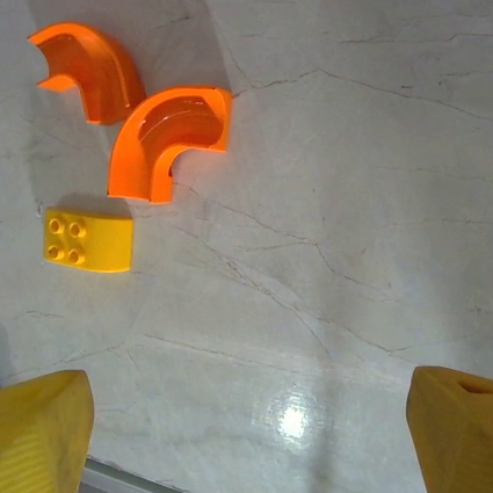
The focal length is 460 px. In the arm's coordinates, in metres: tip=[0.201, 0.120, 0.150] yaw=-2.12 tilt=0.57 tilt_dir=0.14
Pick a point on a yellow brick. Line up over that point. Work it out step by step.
Yellow brick: pixel (91, 239)
Where the gripper would land: (358, 284)
Gap right in the picture: about -0.151 m
Gap up in the picture: about 0.021 m
Picture right, in the arm's axes = (cos(yaw), sin(yaw)) = (cos(-2.12), sin(-2.12)) = (-0.522, -0.853)
Picture up, in the arm's axes = (-sin(yaw), cos(yaw)) = (0.853, -0.522)
Move = gap right * picture right + gap up * picture up = -0.151 * (-0.522, -0.853) + 0.021 * (0.853, -0.522) = (0.097, 0.118) m
Target = tip + move = (0.201, 0.120) + (0.097, 0.118) = (0.298, 0.238) m
Distance to move = sqrt(0.097^2 + 0.118^2) = 0.153 m
Lined up before moving (within 0.02 m)? 0.153 >= 0.02, so no
